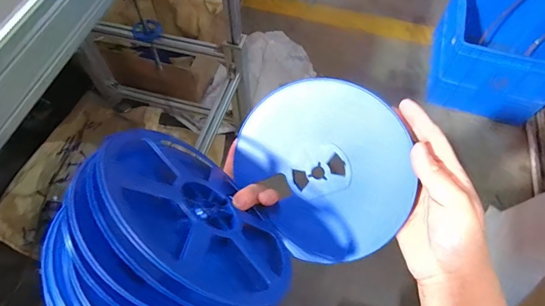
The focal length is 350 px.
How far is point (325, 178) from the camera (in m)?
0.328
